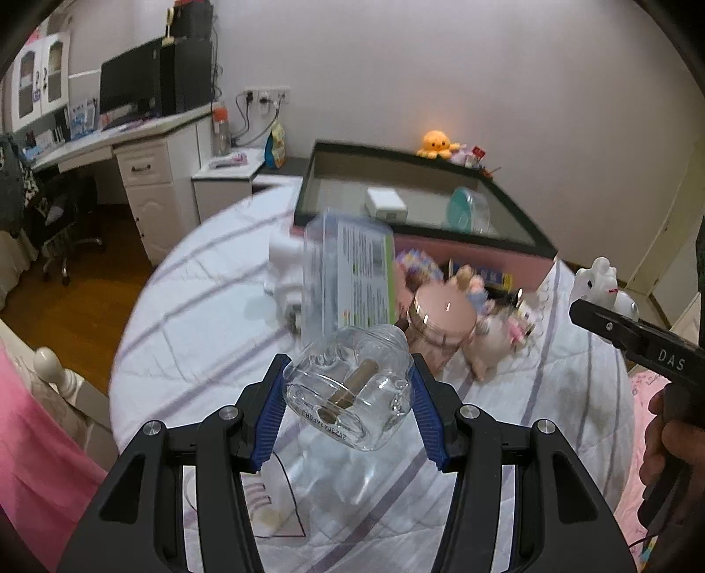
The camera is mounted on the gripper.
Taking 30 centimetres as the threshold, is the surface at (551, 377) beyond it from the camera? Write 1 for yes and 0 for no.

0

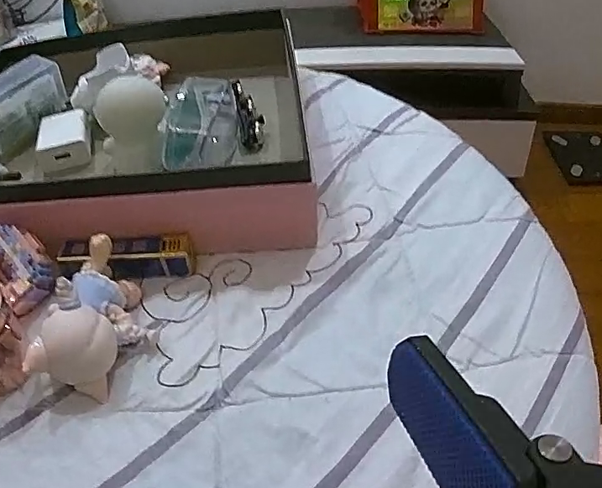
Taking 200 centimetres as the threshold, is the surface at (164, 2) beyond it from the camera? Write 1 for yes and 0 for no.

0

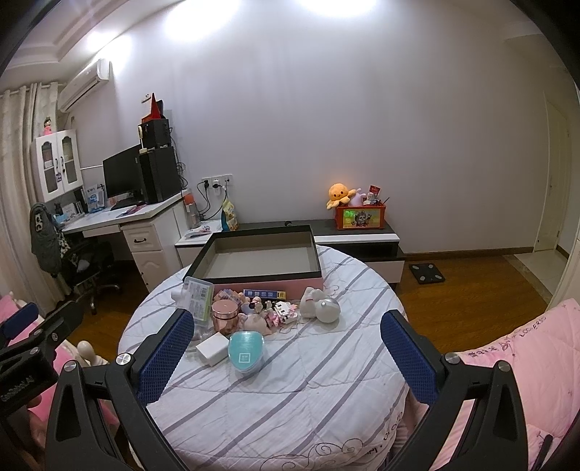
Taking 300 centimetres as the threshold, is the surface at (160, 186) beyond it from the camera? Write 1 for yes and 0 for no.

0

